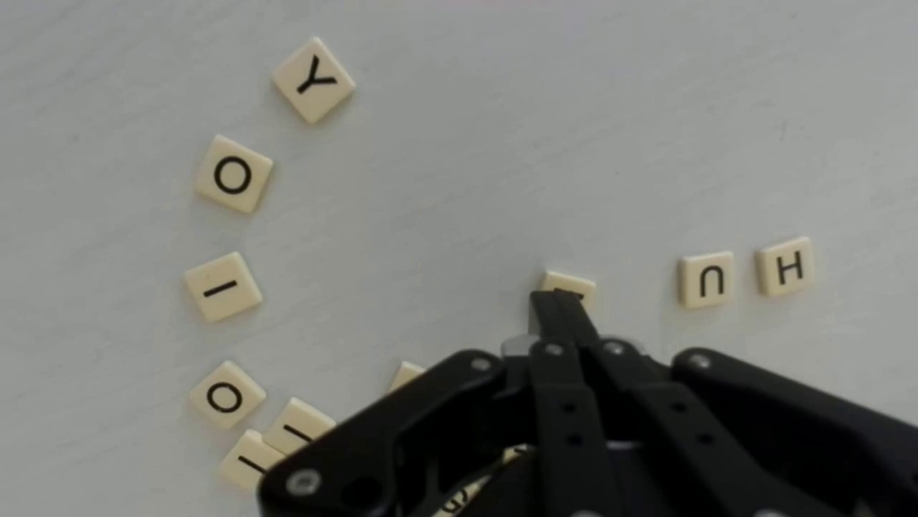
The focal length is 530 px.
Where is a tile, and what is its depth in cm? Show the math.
Pixel: (313, 81)
Endpoints: (289, 100), (336, 61)
Size in pixels = √((336 − 289)² + (100 − 61)²) = 61 px
Actual size ≈ 1.9 cm
Distance = focal length × actual size ÷ size in pixels = 530 × 1.9 ÷ 61 = 16.5 cm
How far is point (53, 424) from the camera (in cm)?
17.8
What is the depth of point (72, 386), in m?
0.176
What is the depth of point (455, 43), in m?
0.165
